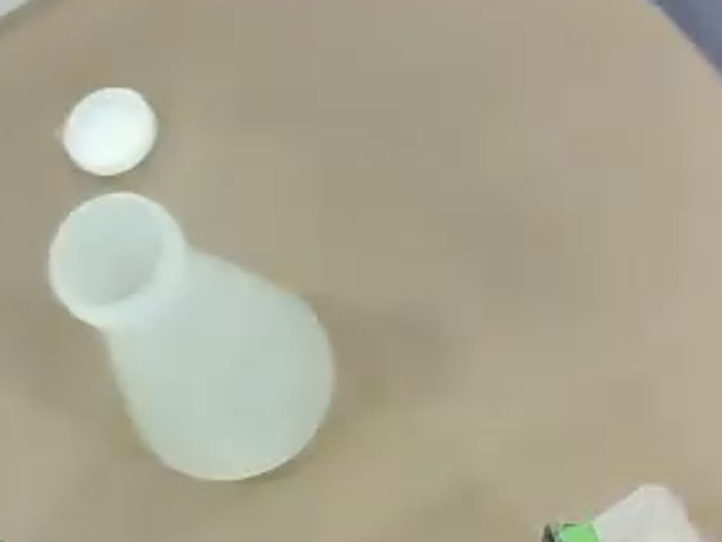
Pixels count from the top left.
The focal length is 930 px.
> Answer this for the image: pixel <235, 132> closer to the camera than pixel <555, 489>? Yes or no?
No
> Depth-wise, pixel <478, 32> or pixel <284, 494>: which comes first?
pixel <284, 494>
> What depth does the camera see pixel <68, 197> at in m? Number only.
0.518
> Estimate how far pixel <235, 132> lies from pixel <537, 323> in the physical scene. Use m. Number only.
0.198
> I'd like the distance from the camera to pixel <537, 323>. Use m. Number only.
0.453
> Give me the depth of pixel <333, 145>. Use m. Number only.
0.506
